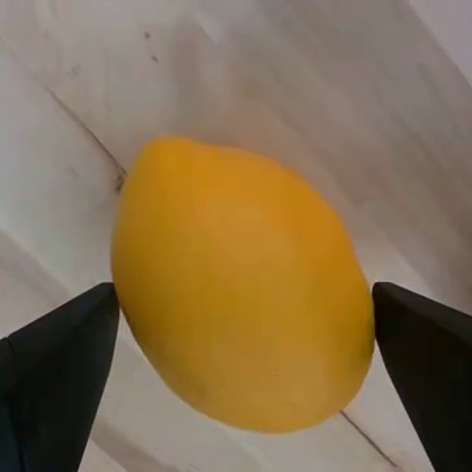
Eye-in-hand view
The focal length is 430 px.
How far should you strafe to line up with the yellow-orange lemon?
Left 5 mm.

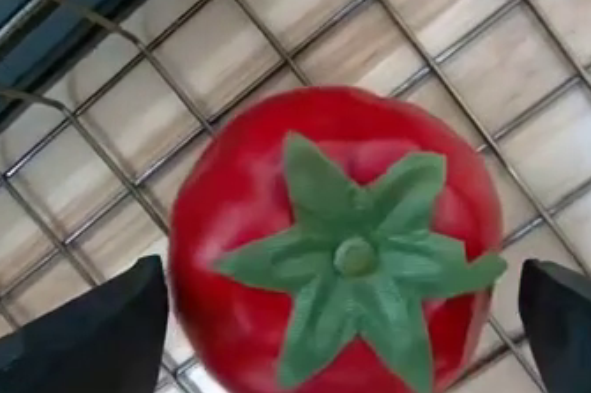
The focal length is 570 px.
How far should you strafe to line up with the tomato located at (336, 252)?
Left 3 mm.

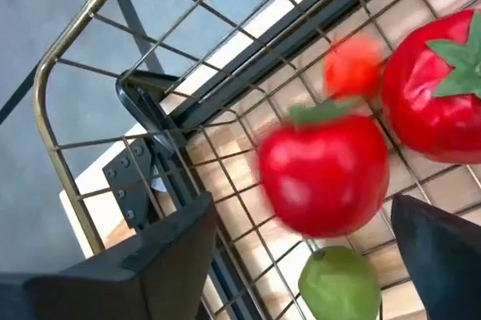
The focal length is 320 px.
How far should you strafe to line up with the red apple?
Right 11 mm.

